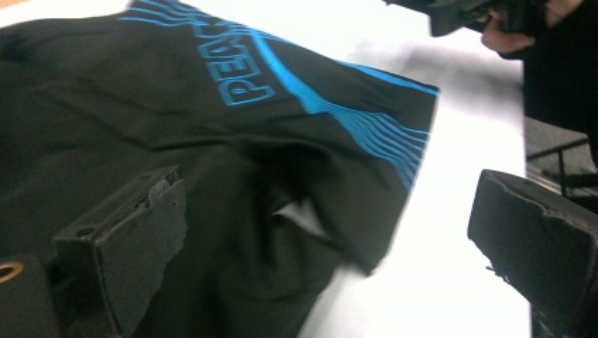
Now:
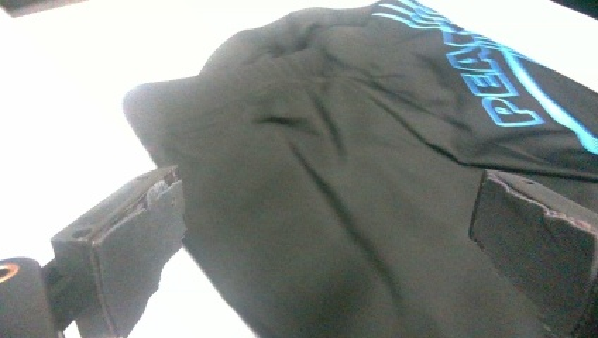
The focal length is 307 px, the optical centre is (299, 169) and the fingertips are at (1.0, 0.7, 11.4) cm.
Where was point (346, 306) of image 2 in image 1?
out of view
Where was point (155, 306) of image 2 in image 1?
out of view
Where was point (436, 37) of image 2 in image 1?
[187, 32]
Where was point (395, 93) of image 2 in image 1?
[116, 95]
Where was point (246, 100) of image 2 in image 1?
out of view
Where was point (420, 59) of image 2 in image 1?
[163, 56]
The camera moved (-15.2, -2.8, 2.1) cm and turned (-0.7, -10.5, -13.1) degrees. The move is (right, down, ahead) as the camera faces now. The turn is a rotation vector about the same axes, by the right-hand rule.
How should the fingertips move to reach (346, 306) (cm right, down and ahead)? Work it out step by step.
In image 1: out of view, so can't triangulate
Estimated depth ≈ 13.3 cm
Right of the camera = (x - centre x) · depth / focal length = (346 - 299) · 13.3 / 307 = 2.0 cm
Down from the camera = (y - centre y) · depth / focal length = (306 - 169) · 13.3 / 307 = 5.9 cm
From the fingertips = (right, down, depth) - fingertips = (2.0, 5.9, 13.3) - (1.0, 0.7, 11.4) = (1.0, 5.2, 1.9) cm
Between the fingers? no
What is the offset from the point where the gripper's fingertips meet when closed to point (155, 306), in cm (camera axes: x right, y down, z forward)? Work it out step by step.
In image 1: out of view, so can't triangulate
Estimated depth ≈ 12.9 cm
Right of the camera = (x - centre x) · depth / focal length = (155 - 299) · 12.9 / 307 = -6.1 cm
Down from the camera = (y - centre y) · depth / focal length = (306 - 169) · 12.9 / 307 = 5.8 cm
From the fingertips = (right, down, depth) - fingertips = (-6.1, 5.8, 12.9) - (1.0, 0.7, 11.4) = (-7.1, 5.1, 1.5) cm
Between the fingers? no
